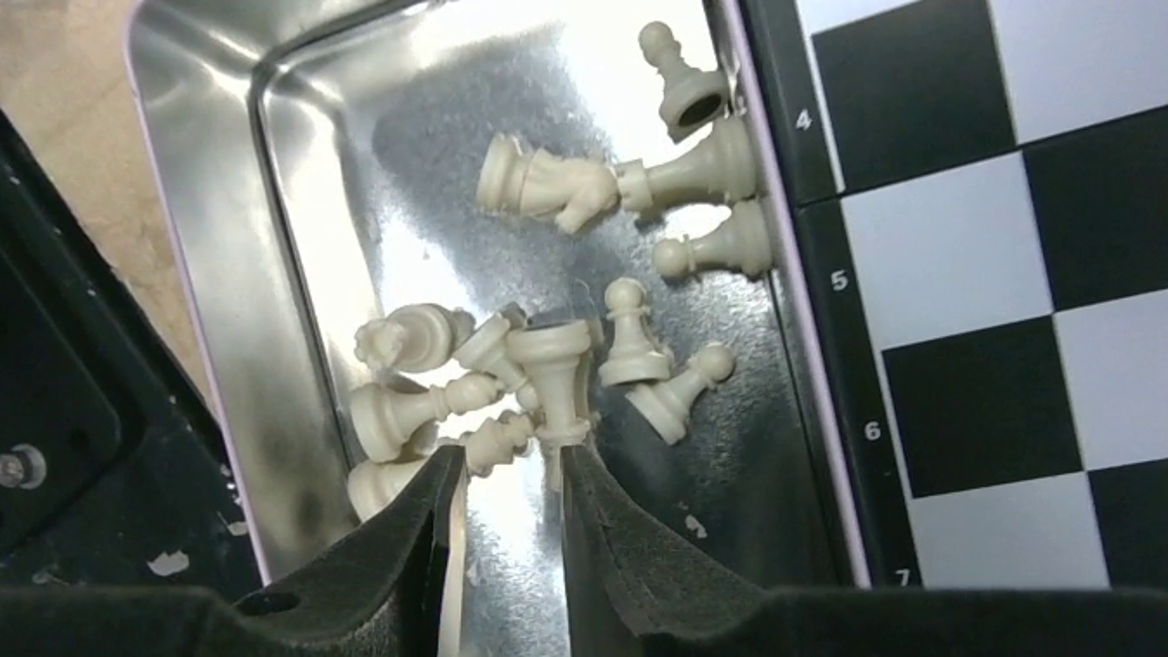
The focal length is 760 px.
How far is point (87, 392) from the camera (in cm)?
20.8
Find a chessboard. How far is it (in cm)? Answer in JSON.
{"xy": [1004, 101], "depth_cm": 14.1}
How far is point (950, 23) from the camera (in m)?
0.142
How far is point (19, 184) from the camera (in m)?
0.215
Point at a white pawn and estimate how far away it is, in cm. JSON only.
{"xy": [661, 401], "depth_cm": 17.2}
